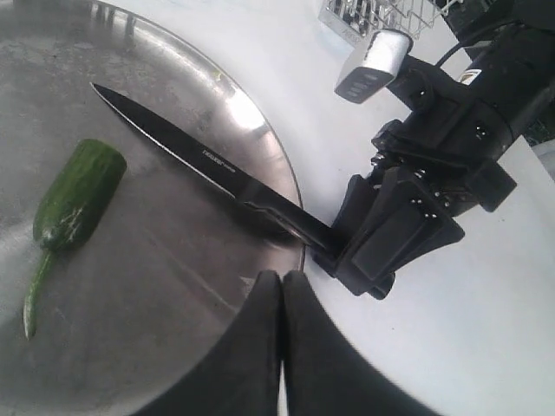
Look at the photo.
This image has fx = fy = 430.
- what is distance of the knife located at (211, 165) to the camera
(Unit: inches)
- 10.4 inches
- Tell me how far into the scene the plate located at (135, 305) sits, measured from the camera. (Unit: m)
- 0.229 metres
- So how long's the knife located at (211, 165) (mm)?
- 182 millimetres
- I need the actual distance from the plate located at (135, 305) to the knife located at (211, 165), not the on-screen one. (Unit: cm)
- 9.2 centimetres
